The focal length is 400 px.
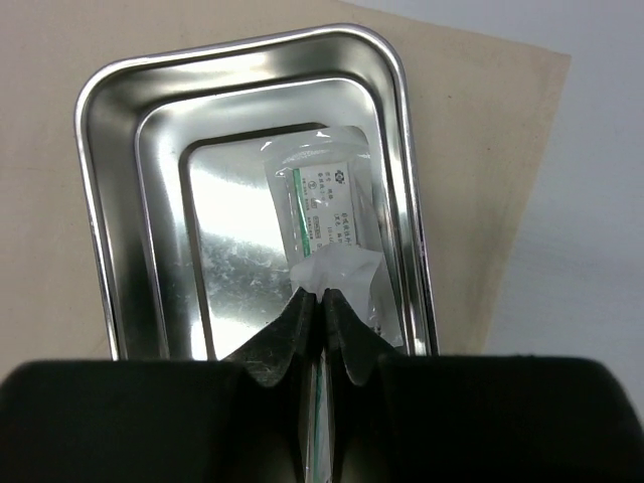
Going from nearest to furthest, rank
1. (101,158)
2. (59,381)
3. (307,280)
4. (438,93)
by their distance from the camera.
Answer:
(59,381) → (307,280) → (101,158) → (438,93)

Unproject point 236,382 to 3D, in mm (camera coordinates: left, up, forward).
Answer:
(7, -12, 32)

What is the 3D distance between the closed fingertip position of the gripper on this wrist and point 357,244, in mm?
77

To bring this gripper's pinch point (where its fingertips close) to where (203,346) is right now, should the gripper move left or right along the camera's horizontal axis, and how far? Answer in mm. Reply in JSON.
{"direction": "left", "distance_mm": 66}

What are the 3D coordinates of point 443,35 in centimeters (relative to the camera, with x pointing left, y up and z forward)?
(-6.9, 11.5, 22.0)

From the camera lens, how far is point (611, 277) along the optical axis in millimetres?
224

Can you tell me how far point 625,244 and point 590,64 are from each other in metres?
0.103

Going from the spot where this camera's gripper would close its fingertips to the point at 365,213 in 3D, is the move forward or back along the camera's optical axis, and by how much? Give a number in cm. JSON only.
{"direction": "forward", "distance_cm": 7.4}

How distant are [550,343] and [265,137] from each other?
203 mm

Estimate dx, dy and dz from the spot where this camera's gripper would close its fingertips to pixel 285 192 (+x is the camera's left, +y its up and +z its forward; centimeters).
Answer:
(1.7, 4.6, 7.7)

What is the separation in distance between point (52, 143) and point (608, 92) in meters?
0.320

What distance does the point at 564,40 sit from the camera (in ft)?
0.718

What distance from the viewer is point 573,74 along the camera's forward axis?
0.219m

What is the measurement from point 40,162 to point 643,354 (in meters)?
0.368

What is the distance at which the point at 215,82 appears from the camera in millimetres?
214

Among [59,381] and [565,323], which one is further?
[565,323]

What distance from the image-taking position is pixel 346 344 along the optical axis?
0.291ft

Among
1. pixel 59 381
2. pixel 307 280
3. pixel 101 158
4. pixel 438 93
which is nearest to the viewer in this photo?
pixel 59 381

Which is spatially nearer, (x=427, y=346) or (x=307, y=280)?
(x=307, y=280)

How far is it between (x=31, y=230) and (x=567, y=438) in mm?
280

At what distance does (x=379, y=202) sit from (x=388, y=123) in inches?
1.70

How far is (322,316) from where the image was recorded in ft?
0.425

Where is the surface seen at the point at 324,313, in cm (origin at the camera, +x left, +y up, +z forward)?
(-0.1, -2.4, 12.9)

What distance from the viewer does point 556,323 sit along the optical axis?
0.226m

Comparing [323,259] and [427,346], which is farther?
[427,346]

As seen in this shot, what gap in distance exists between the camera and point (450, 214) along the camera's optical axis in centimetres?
22.4

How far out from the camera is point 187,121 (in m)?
0.227
